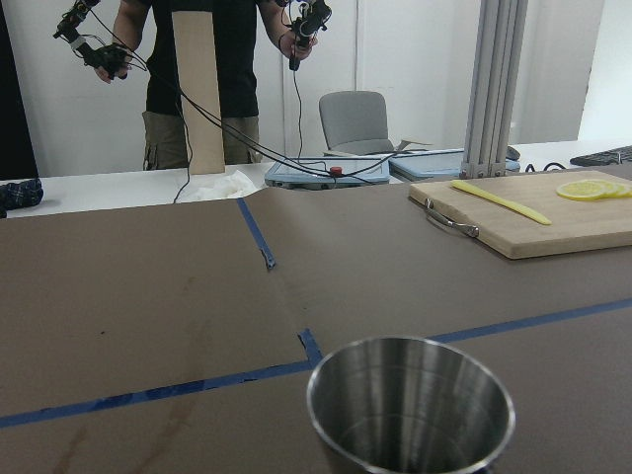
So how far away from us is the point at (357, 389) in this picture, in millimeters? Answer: 134 mm.
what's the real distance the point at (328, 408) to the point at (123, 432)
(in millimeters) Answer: 179 mm.
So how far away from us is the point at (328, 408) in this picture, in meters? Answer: 0.125 m.
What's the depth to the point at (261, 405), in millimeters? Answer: 273 mm.
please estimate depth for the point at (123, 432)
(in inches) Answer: 10.0 in.
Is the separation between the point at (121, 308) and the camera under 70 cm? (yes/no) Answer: Yes.
